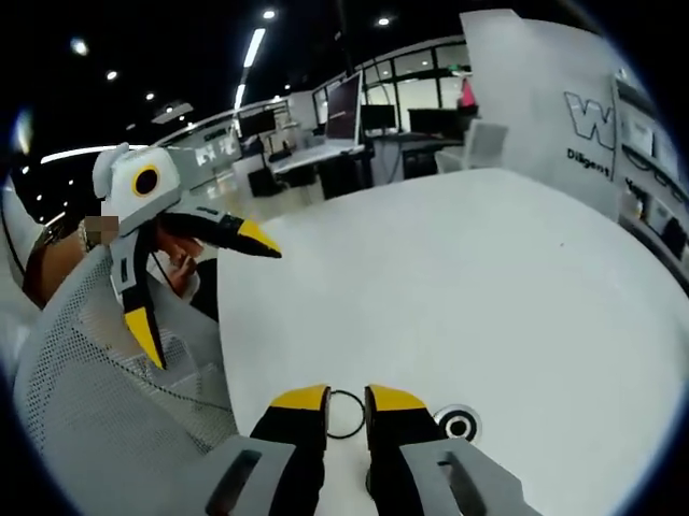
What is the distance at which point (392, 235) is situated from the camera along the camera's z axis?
381 mm

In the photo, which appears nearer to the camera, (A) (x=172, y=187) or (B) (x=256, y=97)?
(A) (x=172, y=187)

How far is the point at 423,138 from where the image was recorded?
1909 mm

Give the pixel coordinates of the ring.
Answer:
(342, 413)

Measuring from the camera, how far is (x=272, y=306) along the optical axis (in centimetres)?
27.6

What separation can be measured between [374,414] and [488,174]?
959mm

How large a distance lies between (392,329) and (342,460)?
139 millimetres

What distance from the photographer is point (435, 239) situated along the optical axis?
0.358 metres

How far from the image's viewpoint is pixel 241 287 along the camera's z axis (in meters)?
0.317

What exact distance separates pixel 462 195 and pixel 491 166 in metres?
1.358

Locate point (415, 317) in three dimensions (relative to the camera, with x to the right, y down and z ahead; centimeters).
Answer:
(7.3, 4.7, 23.6)

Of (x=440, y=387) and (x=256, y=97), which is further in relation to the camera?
(x=256, y=97)

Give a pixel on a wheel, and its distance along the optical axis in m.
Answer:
(460, 425), 0.122 m

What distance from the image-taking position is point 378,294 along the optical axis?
27.3 cm

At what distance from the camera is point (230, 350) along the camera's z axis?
0.738 ft

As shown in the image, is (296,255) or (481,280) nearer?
(481,280)

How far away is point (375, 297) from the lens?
0.881 ft

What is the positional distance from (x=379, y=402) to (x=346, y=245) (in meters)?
0.305

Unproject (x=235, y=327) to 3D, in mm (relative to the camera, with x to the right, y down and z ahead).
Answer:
(-140, 67, 254)
